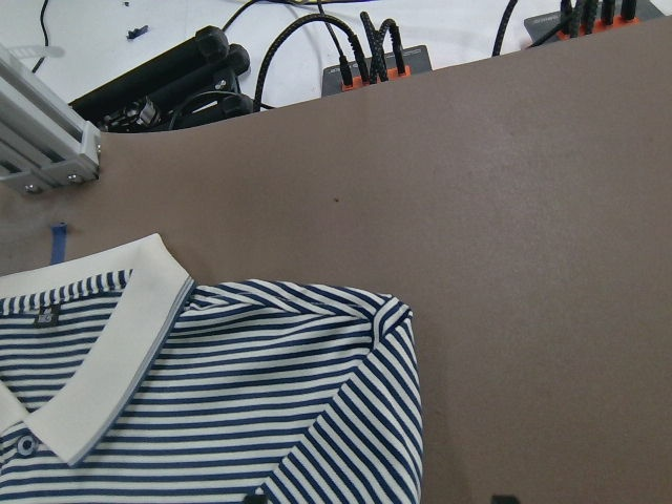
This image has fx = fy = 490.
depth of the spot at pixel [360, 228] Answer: Close to 271 mm.
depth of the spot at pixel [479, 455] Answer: Close to 214 mm.
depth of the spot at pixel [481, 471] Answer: Close to 211 mm.
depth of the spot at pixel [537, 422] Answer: Close to 213 mm.
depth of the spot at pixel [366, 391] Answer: Close to 224 mm.
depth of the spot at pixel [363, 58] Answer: Close to 390 mm.
